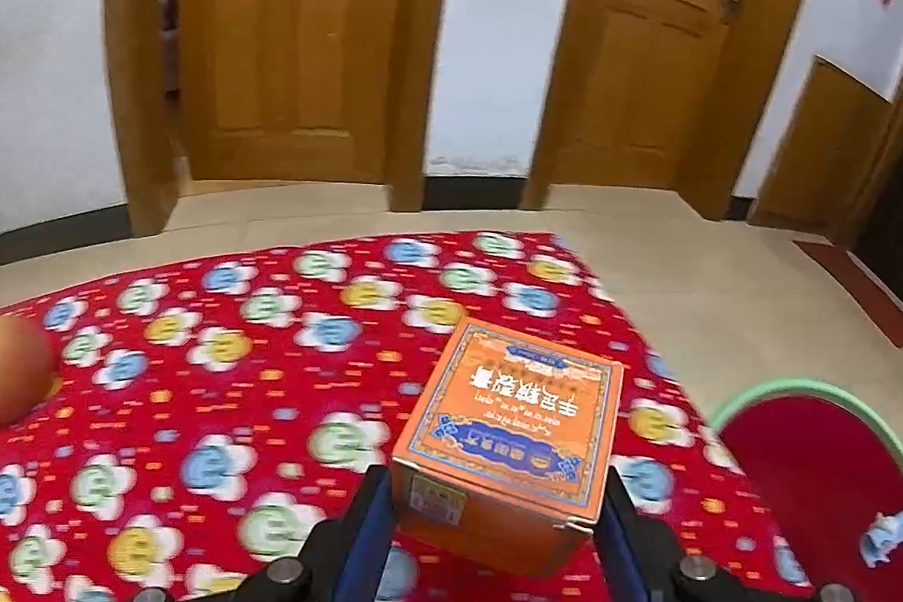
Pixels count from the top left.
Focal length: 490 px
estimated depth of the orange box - 4 in
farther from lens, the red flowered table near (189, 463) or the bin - The bin
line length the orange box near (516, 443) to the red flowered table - 8 in
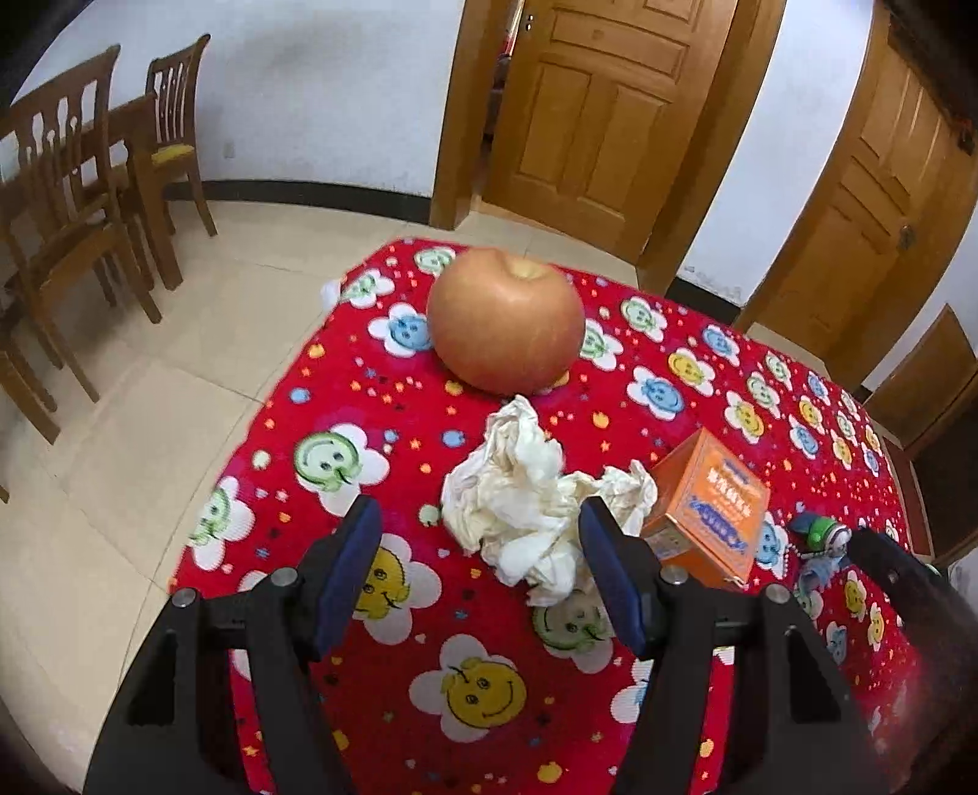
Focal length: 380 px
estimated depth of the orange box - 4 in
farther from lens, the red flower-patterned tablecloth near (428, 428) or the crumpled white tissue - The red flower-patterned tablecloth
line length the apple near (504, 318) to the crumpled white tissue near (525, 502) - 3 in
